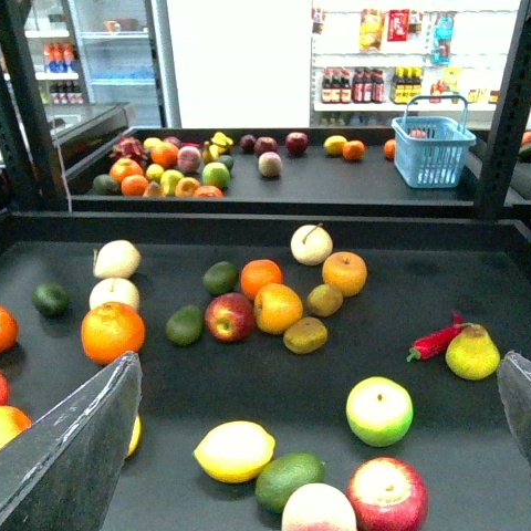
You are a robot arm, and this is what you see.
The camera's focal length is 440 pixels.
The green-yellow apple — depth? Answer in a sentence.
That's 0.539m.
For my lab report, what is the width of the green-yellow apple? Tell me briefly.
Looks like 0.083m.
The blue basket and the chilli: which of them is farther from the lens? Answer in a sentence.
The blue basket is farther.
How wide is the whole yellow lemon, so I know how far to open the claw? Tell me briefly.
0.079m, roughly.
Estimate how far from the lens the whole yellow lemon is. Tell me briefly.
Looks like 0.502m.
